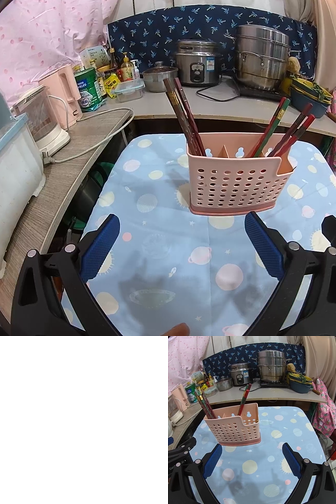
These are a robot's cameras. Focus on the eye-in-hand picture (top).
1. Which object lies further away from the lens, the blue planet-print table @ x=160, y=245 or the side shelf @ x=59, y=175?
side shelf
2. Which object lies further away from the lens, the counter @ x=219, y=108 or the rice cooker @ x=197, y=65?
rice cooker
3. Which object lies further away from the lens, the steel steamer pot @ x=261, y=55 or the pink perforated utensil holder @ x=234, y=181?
steel steamer pot
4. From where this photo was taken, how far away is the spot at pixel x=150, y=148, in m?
0.472
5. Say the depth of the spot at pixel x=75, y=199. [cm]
48.1
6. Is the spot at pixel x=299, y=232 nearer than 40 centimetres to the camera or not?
Yes
